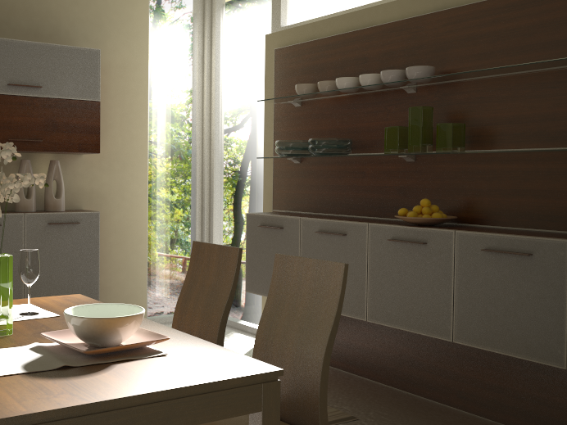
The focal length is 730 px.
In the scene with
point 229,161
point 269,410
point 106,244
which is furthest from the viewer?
point 229,161

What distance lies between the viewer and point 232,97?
244 inches

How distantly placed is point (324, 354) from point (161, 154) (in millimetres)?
4197

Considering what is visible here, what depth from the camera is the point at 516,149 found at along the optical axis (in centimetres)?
383

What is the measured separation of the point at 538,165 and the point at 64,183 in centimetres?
352

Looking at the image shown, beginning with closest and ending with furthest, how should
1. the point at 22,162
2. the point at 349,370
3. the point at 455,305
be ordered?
1. the point at 455,305
2. the point at 349,370
3. the point at 22,162

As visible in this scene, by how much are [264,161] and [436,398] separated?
7.38ft

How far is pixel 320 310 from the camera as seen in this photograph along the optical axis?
94.9 inches

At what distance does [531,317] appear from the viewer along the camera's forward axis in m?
3.39

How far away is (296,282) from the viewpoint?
2.53m

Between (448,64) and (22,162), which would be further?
(22,162)

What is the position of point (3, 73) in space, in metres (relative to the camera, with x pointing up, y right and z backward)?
(0.97, -1.95, -4.94)

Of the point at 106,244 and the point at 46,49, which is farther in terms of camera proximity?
the point at 106,244

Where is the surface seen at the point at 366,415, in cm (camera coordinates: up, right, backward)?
(-111, 45, -402)

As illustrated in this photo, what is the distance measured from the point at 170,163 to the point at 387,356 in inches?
107

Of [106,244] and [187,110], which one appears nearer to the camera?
[106,244]

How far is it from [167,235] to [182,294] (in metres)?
3.31

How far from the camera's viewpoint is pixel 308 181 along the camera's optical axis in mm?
5168

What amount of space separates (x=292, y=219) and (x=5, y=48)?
2.33 meters

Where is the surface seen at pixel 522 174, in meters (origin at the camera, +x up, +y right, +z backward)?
(0.20, 1.22, -3.81)

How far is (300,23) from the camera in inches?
214

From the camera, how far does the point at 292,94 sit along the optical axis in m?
5.29

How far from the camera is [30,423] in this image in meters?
1.52
